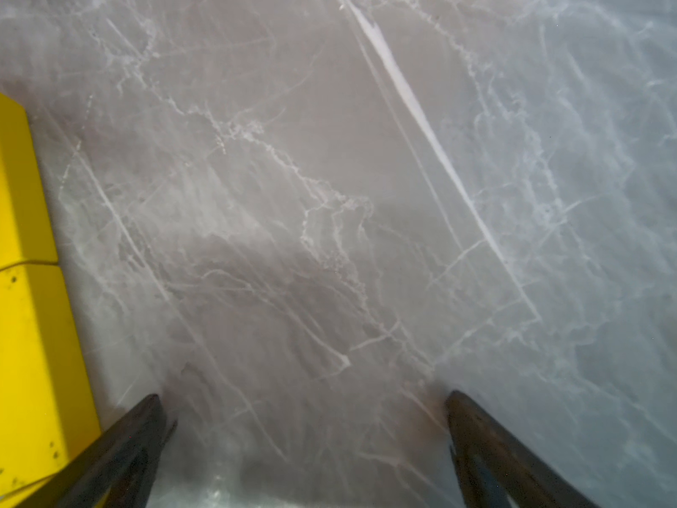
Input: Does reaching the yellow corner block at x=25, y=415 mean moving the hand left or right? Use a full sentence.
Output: With respect to the fingers, the yellow corner block at x=25, y=415 is located on the left.
